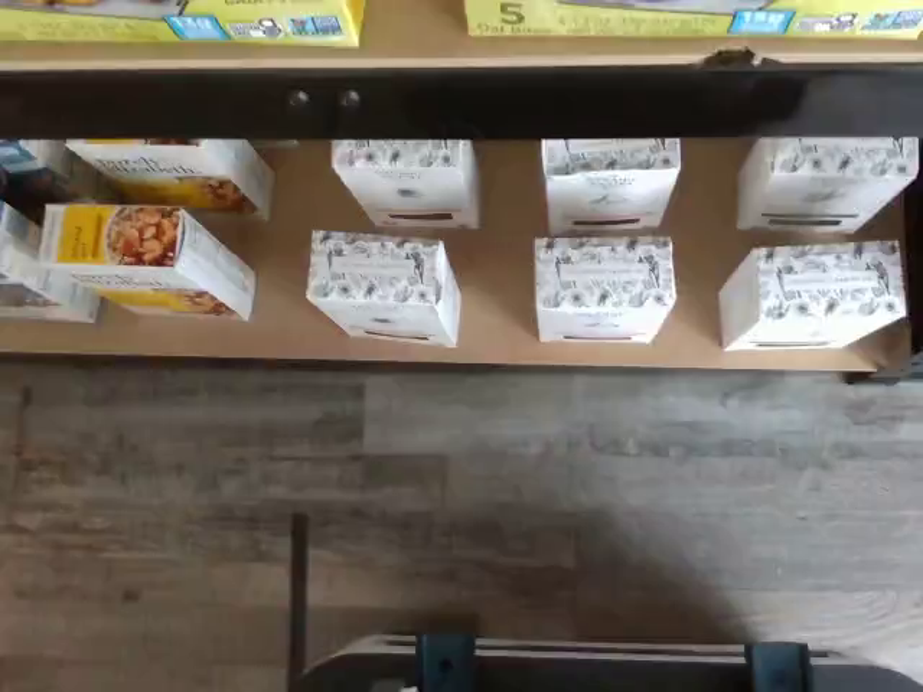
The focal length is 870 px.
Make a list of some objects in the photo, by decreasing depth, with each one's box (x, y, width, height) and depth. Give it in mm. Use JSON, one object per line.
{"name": "white yellow food box", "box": [0, 140, 120, 81], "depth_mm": 891}
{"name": "white yellow food box", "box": [0, 203, 100, 120], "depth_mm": 875}
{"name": "white yellow food box", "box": [68, 140, 206, 79], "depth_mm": 875}
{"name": "white floral box", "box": [332, 140, 147, 89], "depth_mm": 852}
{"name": "white floral box", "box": [542, 138, 139, 97], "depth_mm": 834}
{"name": "white floral box", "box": [738, 137, 181, 95], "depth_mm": 805}
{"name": "white yellow food box", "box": [40, 205, 215, 115], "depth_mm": 790}
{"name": "white floral box", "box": [307, 231, 155, 116], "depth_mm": 784}
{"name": "white floral box", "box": [535, 236, 141, 107], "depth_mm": 768}
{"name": "white floral box", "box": [720, 241, 187, 109], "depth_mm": 746}

